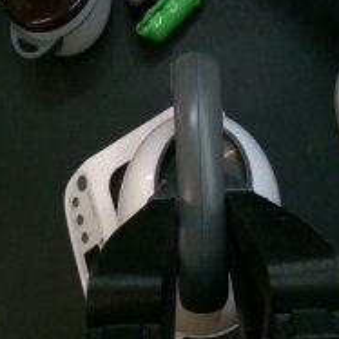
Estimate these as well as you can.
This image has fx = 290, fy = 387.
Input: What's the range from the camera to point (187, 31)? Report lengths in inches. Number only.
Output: 11.6
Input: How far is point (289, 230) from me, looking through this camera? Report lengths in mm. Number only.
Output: 84
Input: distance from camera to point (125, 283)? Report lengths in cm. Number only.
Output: 7.3
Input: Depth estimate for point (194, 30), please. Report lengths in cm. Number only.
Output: 29.4
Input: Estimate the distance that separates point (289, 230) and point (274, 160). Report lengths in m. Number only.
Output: 0.191
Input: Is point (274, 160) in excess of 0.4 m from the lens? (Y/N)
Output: N
